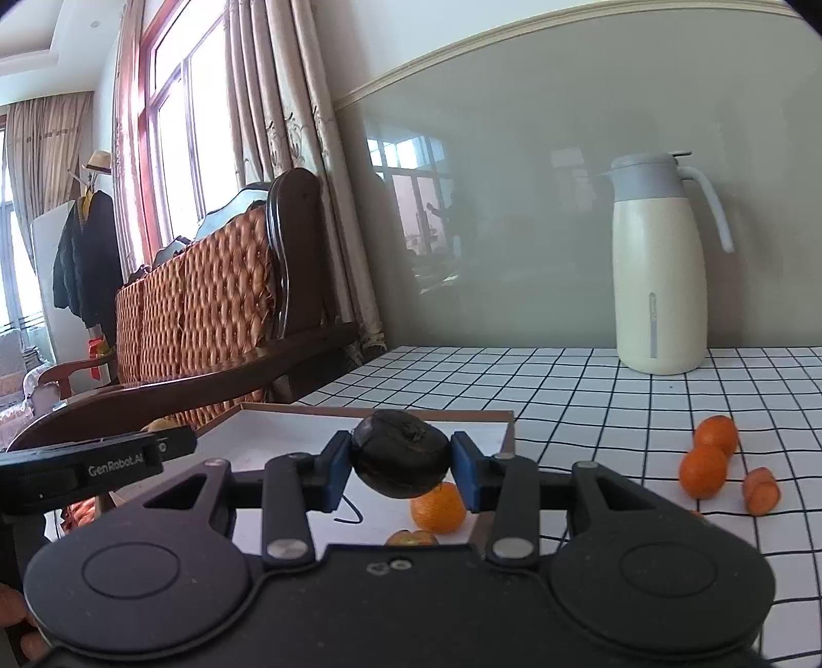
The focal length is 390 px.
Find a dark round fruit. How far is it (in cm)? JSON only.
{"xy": [400, 455], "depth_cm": 12.1}
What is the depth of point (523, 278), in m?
0.620
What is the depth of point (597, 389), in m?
0.417
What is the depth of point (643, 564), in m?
0.046
